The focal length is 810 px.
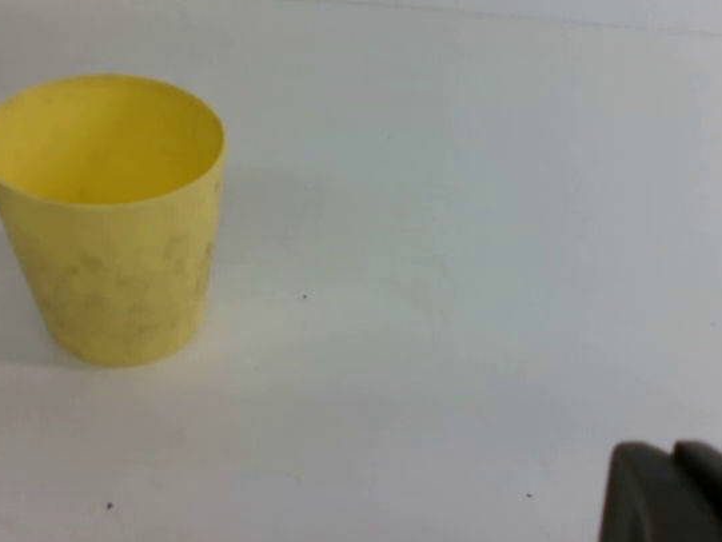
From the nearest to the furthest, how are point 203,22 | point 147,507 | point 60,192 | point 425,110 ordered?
point 147,507 → point 60,192 → point 425,110 → point 203,22

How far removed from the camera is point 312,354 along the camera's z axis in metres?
0.318

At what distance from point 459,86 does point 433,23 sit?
8.7 cm

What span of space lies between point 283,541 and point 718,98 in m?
0.420

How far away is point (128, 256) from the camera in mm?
253

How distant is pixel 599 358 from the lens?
336 millimetres

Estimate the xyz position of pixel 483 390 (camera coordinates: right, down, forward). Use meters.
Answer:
(0.048, 0.046, 0.315)

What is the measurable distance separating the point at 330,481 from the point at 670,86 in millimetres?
385

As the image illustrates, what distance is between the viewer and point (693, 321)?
14.22 inches

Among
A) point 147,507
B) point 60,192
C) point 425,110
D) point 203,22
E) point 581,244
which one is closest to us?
point 147,507

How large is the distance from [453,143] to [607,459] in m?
0.210

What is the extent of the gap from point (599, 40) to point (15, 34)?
384 millimetres

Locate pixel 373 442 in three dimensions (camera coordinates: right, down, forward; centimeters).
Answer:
(0.4, 6.2, 28.9)

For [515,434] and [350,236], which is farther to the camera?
[350,236]

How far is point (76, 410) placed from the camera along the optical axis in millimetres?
284

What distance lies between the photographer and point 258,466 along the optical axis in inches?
10.87

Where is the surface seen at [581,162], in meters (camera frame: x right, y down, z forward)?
(0.121, -0.060, 0.451)

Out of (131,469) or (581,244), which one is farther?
(581,244)

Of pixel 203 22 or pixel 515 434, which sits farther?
pixel 203 22

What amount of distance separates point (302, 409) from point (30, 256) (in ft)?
0.354

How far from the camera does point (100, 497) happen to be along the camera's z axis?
0.853 ft

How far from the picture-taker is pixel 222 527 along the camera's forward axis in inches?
10.13

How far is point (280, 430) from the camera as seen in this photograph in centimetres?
28.8
